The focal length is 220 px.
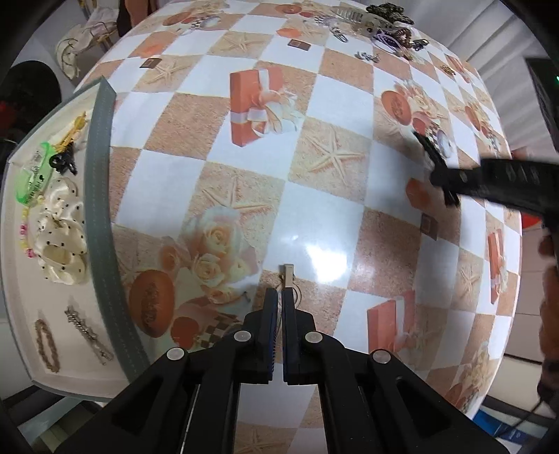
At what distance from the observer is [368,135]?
0.170 meters

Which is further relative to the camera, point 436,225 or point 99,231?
point 436,225

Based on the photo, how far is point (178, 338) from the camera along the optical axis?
0.134 metres

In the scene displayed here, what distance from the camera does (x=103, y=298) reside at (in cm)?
10.4

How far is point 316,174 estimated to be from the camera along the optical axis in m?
0.159

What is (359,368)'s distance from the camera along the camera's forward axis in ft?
0.203

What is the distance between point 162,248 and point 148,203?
1.48 inches

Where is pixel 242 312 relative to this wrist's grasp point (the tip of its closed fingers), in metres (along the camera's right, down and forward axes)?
(-0.027, 0.017, 0.012)

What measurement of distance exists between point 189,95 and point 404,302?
10.52 inches

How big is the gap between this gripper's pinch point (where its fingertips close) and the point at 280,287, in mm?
17

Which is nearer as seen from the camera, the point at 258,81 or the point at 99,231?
the point at 99,231

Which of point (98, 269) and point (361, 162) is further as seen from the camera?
point (361, 162)

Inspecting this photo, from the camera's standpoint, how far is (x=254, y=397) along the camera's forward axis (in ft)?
0.441

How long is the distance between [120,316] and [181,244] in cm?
7.4

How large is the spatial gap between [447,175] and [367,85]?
13.7cm

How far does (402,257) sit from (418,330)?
73 millimetres

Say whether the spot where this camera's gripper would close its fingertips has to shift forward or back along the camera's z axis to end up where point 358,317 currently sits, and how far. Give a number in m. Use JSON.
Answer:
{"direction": "forward", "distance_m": 0.021}

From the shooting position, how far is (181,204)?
0.145 metres

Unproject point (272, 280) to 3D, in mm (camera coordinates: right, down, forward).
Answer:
(-7, 29, 147)

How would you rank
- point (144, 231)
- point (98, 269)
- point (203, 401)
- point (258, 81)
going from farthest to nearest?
1. point (258, 81)
2. point (144, 231)
3. point (98, 269)
4. point (203, 401)

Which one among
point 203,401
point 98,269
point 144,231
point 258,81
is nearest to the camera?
point 203,401

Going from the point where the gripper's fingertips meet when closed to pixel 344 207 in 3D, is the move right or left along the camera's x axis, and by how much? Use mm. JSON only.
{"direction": "right", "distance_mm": 48}

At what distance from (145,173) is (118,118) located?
8.6cm

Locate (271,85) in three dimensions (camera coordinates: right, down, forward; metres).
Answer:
(-0.009, -0.143, 0.165)

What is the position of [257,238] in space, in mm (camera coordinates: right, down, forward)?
(-17, 0, 149)

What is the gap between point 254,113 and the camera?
15.9 cm

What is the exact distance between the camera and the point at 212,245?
0.145 meters
